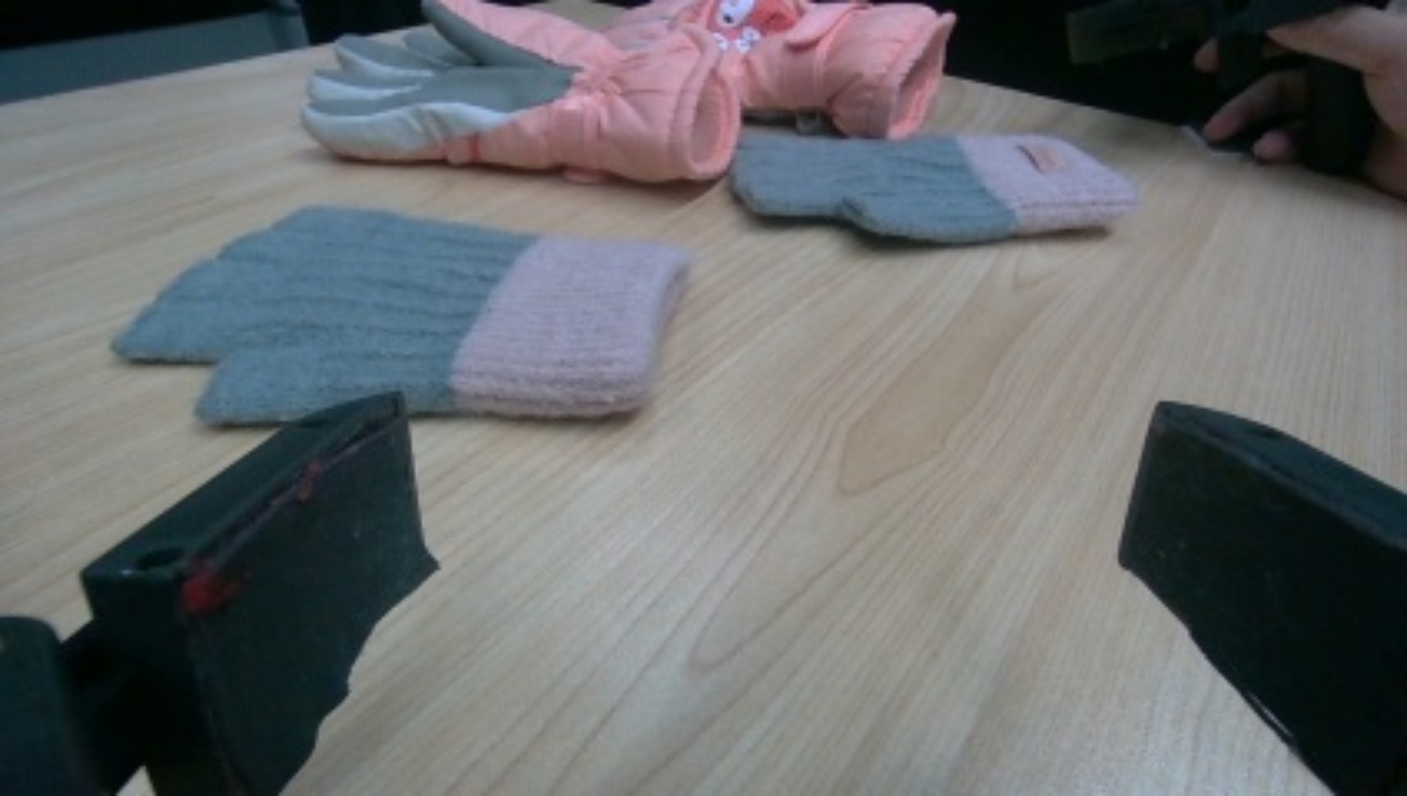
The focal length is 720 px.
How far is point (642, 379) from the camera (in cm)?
19.0
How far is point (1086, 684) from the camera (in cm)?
13.8
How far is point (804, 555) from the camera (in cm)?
16.0
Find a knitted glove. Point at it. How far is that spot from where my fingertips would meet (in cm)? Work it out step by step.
Where the fingertips would meet: pixel (765, 446), depth ≈ 11.4 cm
Knitted glove: pixel (360, 303), depth ≈ 21.4 cm
Ahead = object depth - fingertip depth = 21.4 - 11.4 = 10.0 cm
Right of the fingertips ≈ -11.2 cm
Down from the fingertips ≈ -3.6 cm
Distance = √(ahead² + right² + down²) = √(10.0² + (-11.2)² + (-3.6)²) = 15.4 cm
